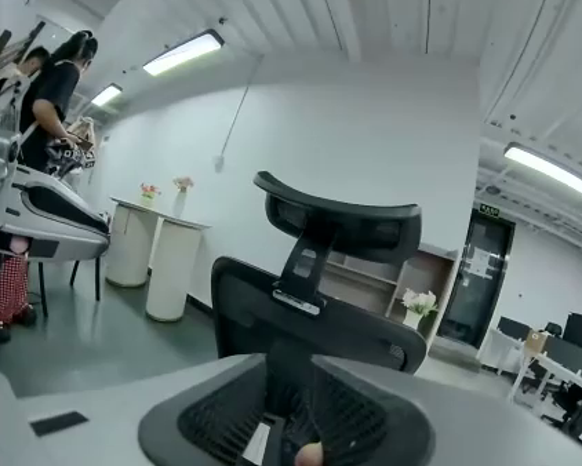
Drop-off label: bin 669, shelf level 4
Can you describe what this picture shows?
It is a tilted view of an office-like room with a black chair in front of a pale surface, people at the left, and a dark door at the right.
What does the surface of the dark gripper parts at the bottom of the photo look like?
It has a ridged, mesh-like texture.
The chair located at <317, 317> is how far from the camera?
around 35 cm
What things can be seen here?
Chair, people, flowers, ceiling lights, shelves, door, desks, monitors
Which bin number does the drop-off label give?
The label gives bin 669.
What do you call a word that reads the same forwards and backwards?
A palindrome
